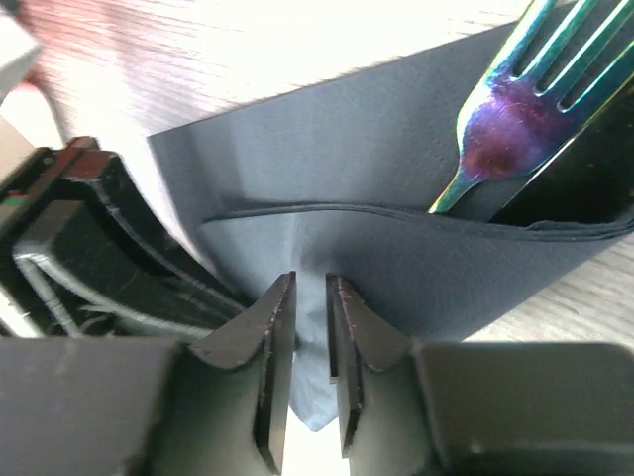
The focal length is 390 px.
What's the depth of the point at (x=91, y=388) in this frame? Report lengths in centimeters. 3.2 centimeters
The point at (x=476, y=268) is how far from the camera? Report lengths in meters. 0.111 meters
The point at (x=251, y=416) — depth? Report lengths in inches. 2.4 inches
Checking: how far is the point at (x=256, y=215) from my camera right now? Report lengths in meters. 0.170 meters
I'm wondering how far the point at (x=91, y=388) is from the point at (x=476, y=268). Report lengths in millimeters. 102 millimeters
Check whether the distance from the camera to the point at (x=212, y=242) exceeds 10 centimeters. yes
